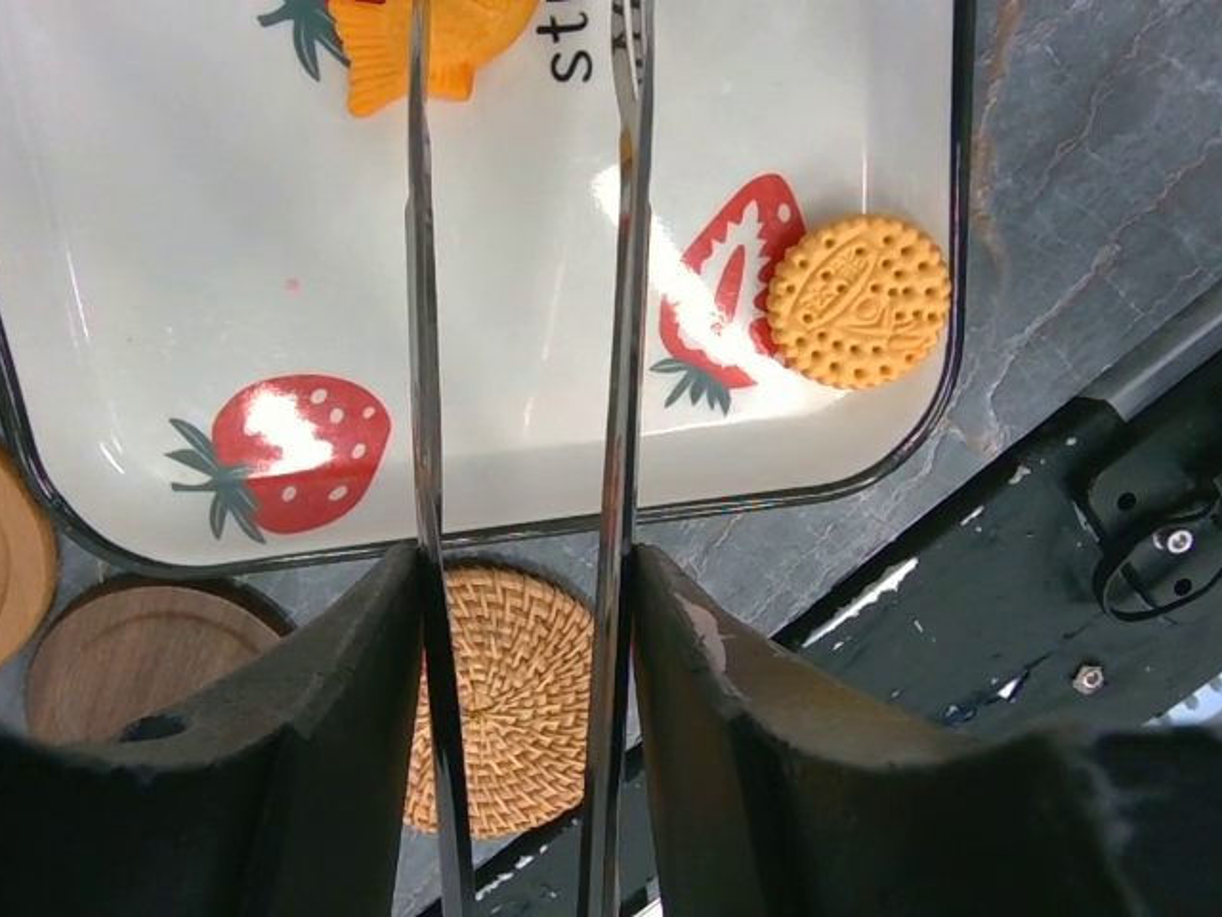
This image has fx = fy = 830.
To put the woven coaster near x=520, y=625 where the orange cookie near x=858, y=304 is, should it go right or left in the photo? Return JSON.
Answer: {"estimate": "right"}
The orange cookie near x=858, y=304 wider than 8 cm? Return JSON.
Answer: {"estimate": false}
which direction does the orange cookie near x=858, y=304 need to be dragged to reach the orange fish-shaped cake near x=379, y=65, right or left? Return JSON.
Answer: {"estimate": "left"}
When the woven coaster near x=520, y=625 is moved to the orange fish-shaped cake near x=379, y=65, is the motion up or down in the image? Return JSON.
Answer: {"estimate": "up"}
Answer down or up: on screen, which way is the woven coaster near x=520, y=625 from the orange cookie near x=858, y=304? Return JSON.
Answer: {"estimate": "down"}
